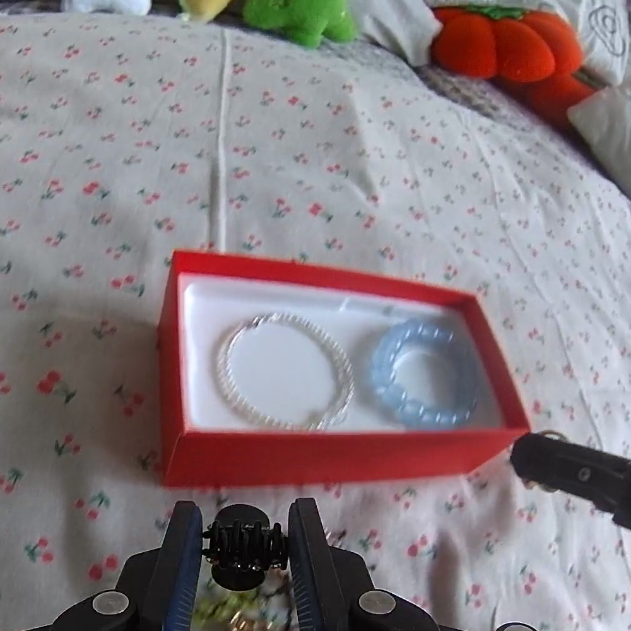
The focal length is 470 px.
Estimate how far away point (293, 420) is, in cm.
20.3
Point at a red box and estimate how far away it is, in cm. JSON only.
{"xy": [199, 458], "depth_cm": 18.1}
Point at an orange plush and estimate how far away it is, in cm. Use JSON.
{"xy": [483, 42], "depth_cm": 57.5}
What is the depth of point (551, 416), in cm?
29.2
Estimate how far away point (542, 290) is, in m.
0.373
